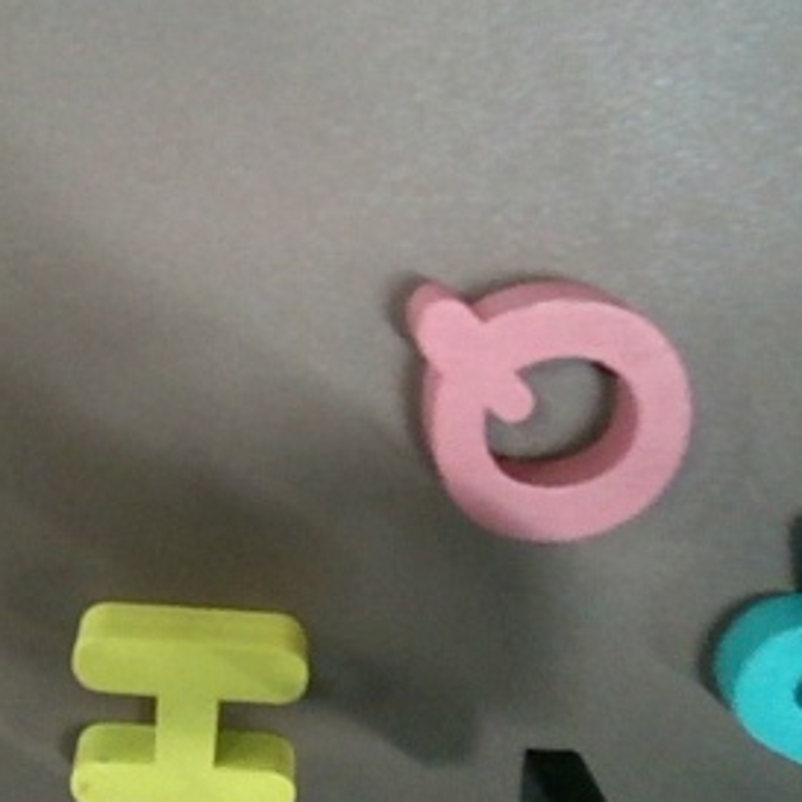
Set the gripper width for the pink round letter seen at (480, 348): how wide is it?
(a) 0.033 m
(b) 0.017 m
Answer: a
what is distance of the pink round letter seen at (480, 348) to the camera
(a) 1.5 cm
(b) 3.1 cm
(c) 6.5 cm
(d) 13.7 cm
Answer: d
